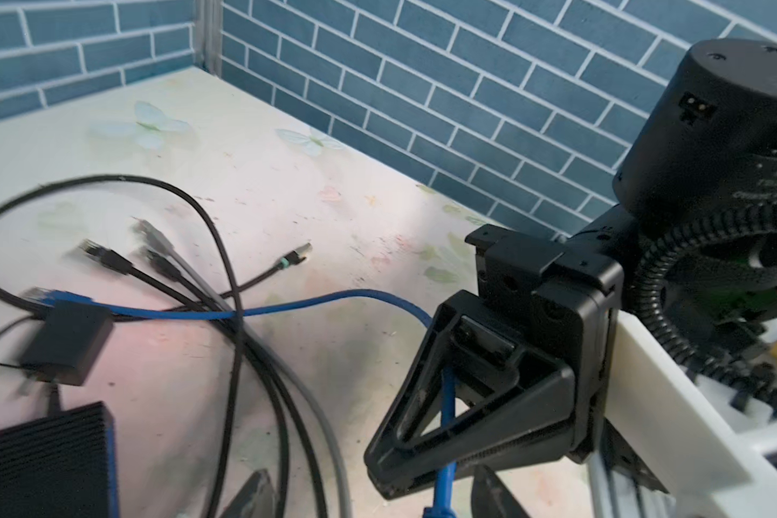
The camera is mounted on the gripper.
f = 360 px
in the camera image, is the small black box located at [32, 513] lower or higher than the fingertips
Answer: lower
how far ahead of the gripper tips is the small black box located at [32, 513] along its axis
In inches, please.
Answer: 2.2
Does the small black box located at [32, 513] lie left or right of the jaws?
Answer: left
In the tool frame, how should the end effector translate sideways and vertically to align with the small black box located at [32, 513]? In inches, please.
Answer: 6.8 left / 3.9 down
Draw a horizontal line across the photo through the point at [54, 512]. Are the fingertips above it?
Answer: yes
